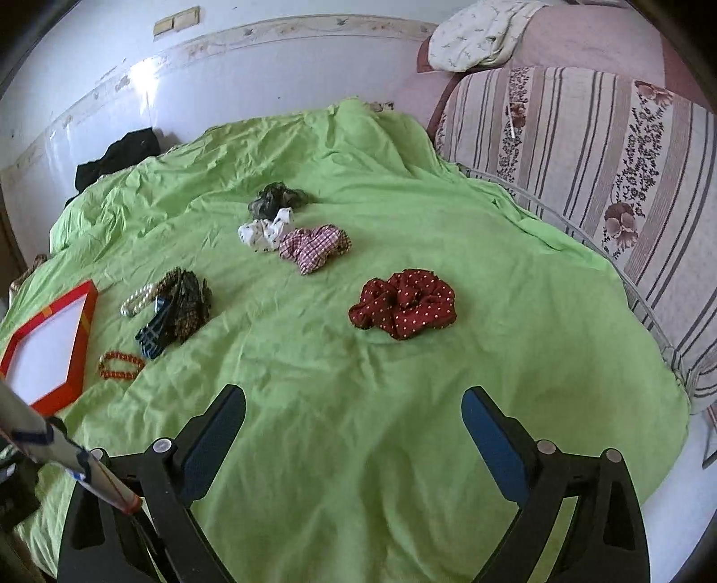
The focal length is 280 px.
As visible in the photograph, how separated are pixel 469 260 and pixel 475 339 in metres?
0.125

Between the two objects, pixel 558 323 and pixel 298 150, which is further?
pixel 298 150

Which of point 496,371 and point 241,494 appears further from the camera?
point 496,371

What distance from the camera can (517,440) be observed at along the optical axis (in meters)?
0.069

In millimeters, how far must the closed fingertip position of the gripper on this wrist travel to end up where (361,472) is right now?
61

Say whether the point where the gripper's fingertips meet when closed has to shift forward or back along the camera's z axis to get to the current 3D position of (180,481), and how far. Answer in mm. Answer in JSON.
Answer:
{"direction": "back", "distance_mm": 74}

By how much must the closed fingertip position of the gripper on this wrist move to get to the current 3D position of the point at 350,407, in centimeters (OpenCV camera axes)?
(-0.3, 3.3, 5.7)

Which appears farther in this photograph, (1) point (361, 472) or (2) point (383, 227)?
(2) point (383, 227)

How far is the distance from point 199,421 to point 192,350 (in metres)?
0.190

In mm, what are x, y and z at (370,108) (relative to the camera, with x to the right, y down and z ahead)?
(41, -466, 516)

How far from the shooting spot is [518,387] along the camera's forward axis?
0.173 metres

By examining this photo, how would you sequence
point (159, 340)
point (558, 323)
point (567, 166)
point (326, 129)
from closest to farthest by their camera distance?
point (558, 323), point (159, 340), point (567, 166), point (326, 129)

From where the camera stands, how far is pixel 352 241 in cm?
36.9

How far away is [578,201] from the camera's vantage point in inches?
10.63

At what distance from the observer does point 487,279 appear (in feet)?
0.935

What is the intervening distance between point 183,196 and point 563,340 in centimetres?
71.3

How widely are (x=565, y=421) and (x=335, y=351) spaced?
19.5 centimetres

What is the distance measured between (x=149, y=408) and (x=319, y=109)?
2.335 ft

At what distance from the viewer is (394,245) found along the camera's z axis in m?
0.347

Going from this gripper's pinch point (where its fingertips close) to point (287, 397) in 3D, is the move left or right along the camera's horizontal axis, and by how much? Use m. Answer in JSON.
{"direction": "left", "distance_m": 0.050}

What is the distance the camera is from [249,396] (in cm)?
19.9

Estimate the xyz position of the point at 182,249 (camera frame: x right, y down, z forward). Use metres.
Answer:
(-0.301, -0.106, 0.412)

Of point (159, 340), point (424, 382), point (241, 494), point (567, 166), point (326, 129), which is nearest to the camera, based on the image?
point (241, 494)

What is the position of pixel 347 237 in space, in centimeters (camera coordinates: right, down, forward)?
(-0.7, -8.5, 32.0)

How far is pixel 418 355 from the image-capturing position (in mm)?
213

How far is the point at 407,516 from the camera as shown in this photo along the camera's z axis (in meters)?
0.122

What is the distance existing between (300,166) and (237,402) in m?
0.575
